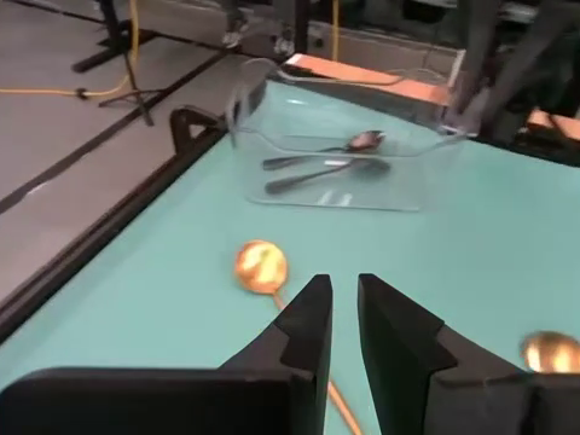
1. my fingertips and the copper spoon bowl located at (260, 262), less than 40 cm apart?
yes
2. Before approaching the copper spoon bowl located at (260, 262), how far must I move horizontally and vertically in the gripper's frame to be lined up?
left by 5.5 cm; down by 11.1 cm
